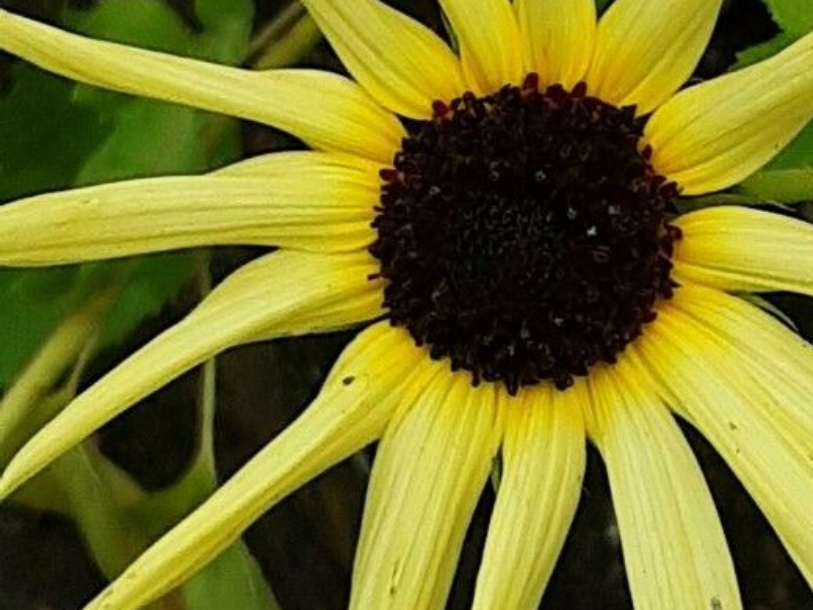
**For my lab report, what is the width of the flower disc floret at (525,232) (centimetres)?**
about 2.1 cm

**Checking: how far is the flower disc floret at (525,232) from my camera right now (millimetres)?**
about 208 mm

